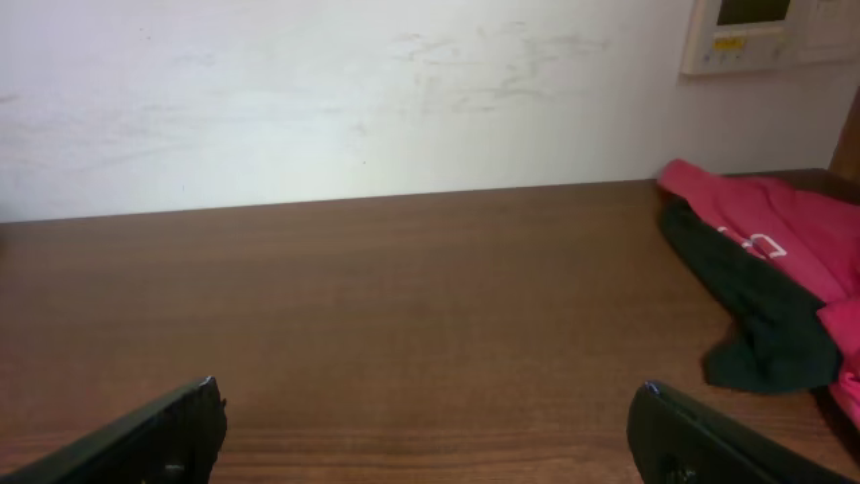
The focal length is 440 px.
range to the dark garment at x=781, y=358 from gripper tips - 33.2 cm
